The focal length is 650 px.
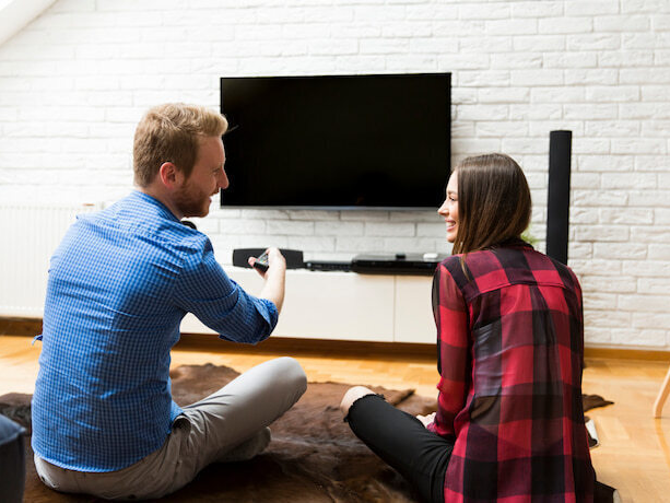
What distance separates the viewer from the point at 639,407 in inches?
99.8

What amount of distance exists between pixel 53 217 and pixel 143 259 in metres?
2.62

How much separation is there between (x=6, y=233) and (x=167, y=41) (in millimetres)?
1411

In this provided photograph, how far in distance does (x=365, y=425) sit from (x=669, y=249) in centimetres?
235

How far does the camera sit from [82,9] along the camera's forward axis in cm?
367

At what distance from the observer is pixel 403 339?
10.5 ft

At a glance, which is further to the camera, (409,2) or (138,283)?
(409,2)

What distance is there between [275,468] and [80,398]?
63 cm

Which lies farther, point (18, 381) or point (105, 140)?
point (105, 140)

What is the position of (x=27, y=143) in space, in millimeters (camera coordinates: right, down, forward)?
(-1785, -625, 3752)

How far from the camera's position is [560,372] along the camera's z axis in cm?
124

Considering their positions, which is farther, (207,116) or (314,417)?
(314,417)

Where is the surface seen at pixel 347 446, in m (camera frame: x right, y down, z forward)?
(0.04, 0.59, 1.95)

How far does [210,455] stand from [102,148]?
260cm

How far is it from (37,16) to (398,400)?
3.00 meters

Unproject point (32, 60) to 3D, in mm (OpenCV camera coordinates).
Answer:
(-1748, -1101, 3729)

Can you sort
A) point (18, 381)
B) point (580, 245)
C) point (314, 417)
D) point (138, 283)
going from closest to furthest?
point (138, 283)
point (314, 417)
point (18, 381)
point (580, 245)

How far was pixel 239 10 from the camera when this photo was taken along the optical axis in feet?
11.6

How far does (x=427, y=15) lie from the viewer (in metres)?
3.38

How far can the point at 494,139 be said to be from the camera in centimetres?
336

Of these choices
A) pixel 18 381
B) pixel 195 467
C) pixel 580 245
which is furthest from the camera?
pixel 580 245

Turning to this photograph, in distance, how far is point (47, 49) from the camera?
3.72 metres

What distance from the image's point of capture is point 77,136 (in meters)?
3.70
